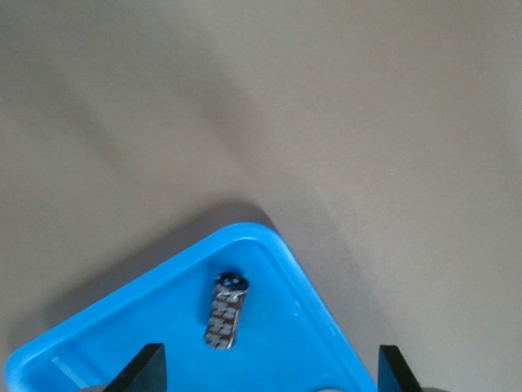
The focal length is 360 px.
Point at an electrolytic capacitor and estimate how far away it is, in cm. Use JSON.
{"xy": [230, 289], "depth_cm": 29.4}
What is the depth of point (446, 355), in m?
0.39
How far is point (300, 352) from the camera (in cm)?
35.8
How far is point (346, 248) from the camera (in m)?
0.33
